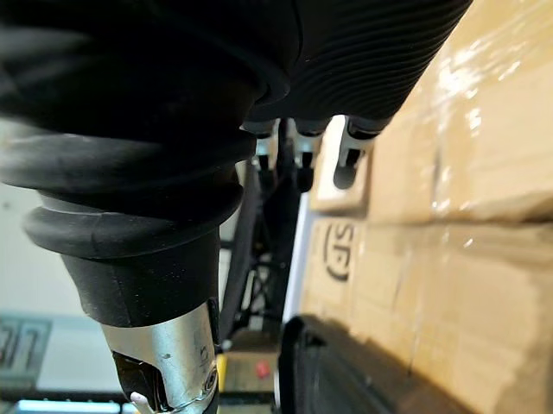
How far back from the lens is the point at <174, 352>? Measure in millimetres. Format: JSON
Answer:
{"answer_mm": 72}
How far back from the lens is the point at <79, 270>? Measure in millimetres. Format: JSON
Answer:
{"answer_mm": 60}
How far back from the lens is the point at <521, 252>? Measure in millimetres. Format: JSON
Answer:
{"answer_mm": 159}
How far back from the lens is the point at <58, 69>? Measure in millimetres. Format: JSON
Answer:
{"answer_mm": 40}
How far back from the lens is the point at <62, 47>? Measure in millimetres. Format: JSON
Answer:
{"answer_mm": 39}
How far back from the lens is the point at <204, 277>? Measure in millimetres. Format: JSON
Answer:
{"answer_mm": 72}
